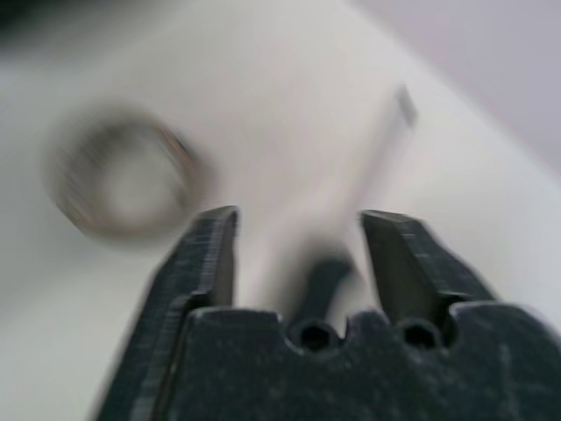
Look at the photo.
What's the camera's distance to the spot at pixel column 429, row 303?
Roughly 65 millimetres
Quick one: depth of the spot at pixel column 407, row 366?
Roughly 53 millimetres
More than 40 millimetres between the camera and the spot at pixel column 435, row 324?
Yes
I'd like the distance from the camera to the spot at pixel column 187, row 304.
Roughly 61 millimetres
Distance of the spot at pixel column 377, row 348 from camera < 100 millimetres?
Yes
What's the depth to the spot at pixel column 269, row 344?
Roughly 54 millimetres
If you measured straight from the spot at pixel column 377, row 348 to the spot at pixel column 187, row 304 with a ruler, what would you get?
Roughly 33 millimetres
